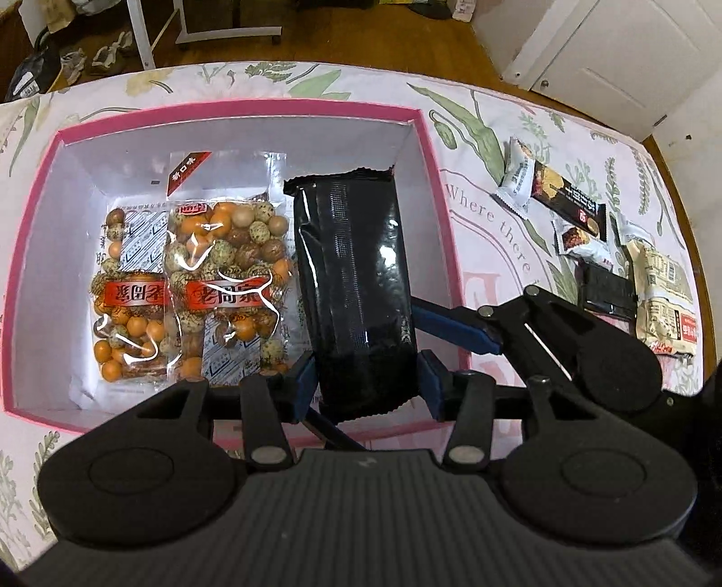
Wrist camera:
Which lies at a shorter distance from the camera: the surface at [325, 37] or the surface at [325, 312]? the surface at [325, 312]
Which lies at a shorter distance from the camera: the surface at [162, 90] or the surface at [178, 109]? the surface at [178, 109]
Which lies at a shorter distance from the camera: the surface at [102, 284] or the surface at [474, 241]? the surface at [102, 284]
